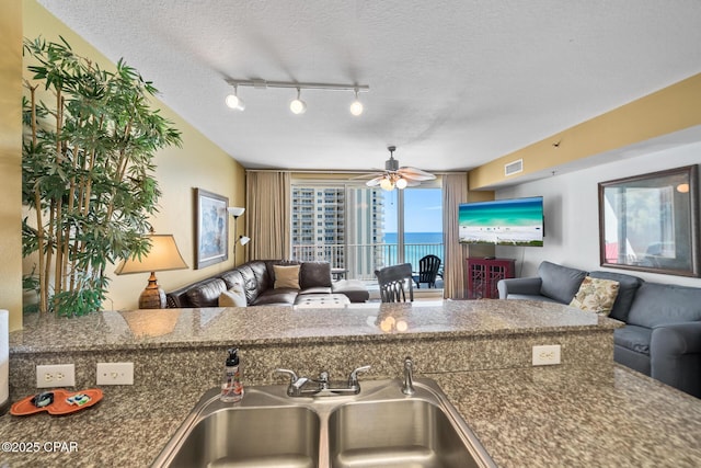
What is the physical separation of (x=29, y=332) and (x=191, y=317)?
1.72ft

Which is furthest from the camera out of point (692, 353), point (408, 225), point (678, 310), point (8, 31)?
point (408, 225)

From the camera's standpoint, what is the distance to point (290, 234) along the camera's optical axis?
5301 mm

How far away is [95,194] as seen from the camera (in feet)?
4.51

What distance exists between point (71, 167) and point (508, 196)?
5867 millimetres

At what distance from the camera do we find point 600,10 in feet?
4.99

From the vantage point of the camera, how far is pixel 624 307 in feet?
9.36

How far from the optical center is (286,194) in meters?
5.25

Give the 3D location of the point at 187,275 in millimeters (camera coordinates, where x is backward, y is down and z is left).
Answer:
(-3133, 457, 1787)

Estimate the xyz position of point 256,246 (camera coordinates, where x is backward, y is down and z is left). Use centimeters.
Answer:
(-519, 22, 170)

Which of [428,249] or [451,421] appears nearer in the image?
[451,421]

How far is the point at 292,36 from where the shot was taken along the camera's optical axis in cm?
173

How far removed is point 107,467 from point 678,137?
397 cm

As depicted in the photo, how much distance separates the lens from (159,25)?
1.64 meters

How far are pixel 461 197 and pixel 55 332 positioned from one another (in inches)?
226

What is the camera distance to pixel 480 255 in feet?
18.8

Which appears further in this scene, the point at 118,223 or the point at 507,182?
the point at 507,182

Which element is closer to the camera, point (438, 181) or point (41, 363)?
point (41, 363)

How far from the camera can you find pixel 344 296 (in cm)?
409

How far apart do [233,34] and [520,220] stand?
4306 mm

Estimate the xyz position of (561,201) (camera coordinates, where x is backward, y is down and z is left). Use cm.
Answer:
(-409, -47, -302)

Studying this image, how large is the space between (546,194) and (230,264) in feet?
16.5

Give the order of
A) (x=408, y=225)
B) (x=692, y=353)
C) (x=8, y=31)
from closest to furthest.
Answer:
(x=8, y=31) → (x=692, y=353) → (x=408, y=225)
